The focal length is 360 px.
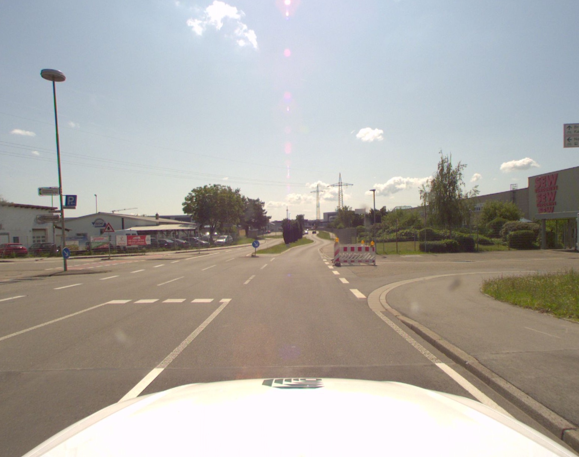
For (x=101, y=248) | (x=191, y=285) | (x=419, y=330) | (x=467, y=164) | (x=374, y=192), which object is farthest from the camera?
(x=101, y=248)

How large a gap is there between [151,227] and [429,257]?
51242 mm

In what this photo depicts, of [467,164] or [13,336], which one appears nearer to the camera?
[13,336]

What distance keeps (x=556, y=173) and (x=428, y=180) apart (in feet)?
175

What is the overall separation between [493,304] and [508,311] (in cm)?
74

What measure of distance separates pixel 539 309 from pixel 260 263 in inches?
635

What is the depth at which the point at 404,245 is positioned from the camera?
33.8 m

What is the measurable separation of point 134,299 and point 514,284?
30.9ft

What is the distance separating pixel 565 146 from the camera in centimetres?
632

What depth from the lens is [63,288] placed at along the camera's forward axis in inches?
483

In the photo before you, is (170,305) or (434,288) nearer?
(170,305)

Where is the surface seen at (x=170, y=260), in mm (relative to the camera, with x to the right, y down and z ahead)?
(-8356, 2252, 25503)

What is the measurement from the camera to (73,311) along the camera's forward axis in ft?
26.2

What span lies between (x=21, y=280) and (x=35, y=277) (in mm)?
680

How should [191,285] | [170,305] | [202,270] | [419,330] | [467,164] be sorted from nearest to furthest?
[419,330] < [170,305] < [191,285] < [202,270] < [467,164]

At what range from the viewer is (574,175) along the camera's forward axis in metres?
66.8

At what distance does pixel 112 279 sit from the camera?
1486 cm

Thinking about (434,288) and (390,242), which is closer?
(434,288)

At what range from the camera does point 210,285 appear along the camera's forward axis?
11.9 m

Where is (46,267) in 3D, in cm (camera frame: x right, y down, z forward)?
(-1519, 245, 2269)

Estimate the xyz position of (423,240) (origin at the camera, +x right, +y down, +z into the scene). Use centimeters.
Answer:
(1088, 97, 2962)

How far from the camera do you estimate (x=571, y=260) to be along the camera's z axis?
19.7m

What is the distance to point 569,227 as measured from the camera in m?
28.6
